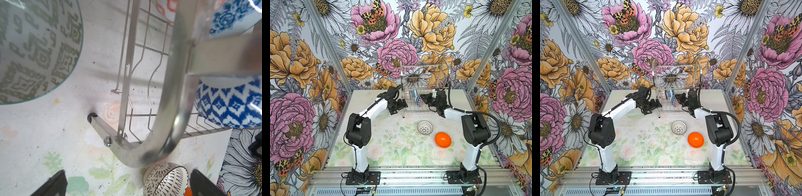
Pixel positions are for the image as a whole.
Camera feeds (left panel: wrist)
Which way must you shift to be aligned with the grey-green bowl near column 11, row 46: left or right?

Left

How far forward along the approach axis does the grey-green bowl near column 11, row 46 sit relative to the gripper's fingertips?

0.078 metres

